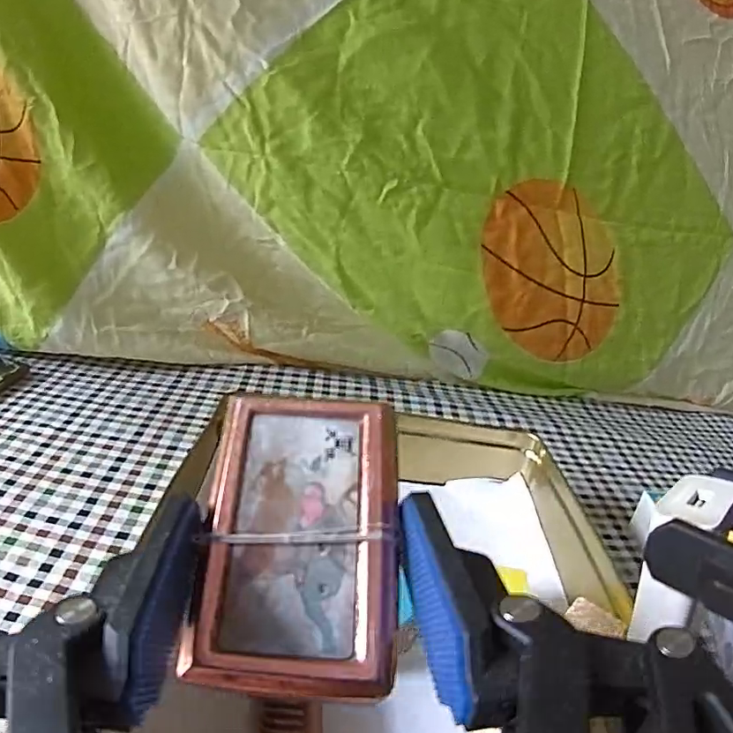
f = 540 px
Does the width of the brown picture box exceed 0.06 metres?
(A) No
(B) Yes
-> A
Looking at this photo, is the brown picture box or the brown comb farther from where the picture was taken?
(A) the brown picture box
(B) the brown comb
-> B
